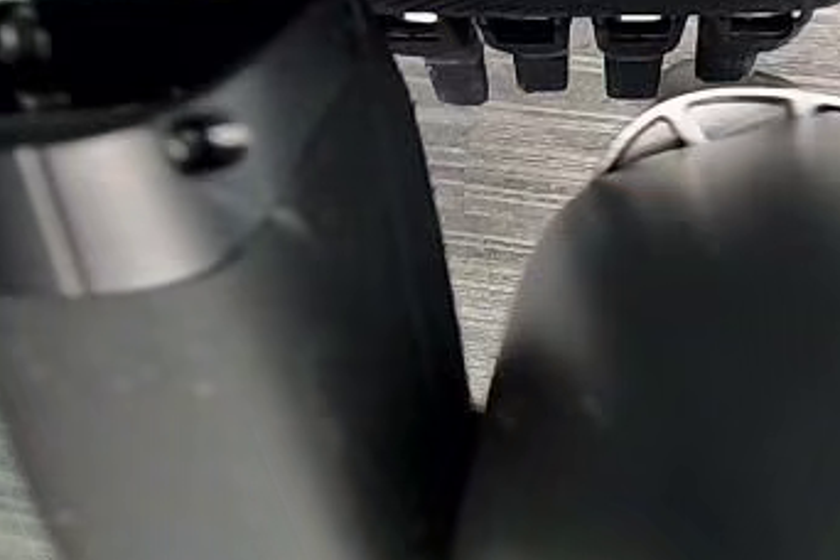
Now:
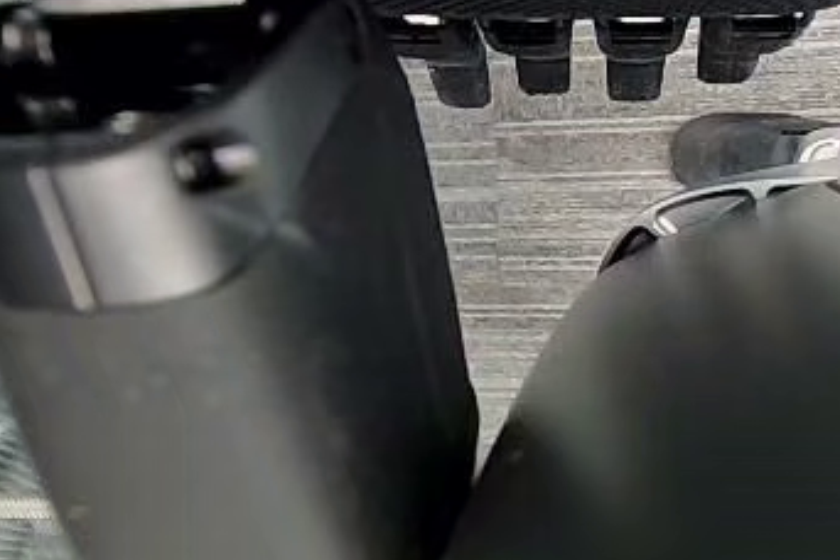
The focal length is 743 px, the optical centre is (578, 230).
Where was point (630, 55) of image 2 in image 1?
on the gripper
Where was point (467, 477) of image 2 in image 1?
on the gripper
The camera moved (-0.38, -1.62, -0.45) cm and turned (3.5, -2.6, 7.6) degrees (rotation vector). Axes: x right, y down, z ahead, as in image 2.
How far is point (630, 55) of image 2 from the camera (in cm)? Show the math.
Match in image 1: it moves with the camera, so can't triangulate
Depth by eye: about 12.4 cm
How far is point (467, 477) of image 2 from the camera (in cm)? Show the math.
Match in image 1: it moves with the camera, so can't triangulate
Depth by eye: about 7.3 cm
